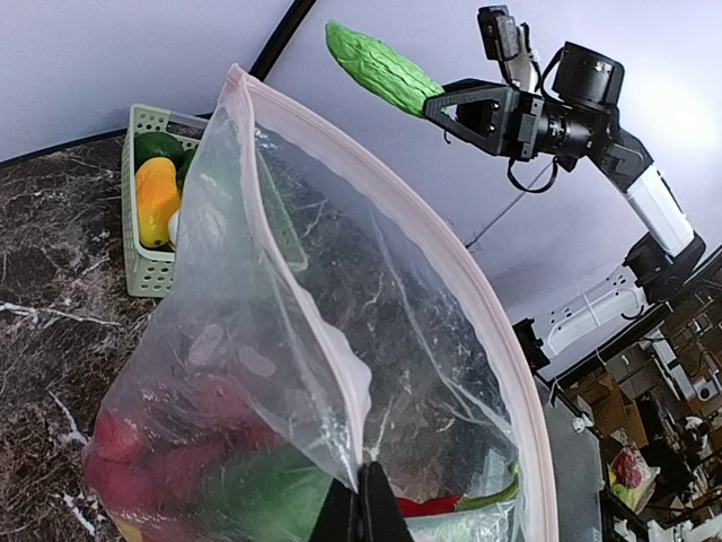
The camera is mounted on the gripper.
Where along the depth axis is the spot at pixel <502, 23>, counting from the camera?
28.2 centimetres.
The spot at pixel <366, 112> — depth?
Close to 74.7 centimetres.
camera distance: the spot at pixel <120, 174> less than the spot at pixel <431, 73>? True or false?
True.
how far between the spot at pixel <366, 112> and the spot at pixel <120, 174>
Somewhere around 48.9 centimetres.
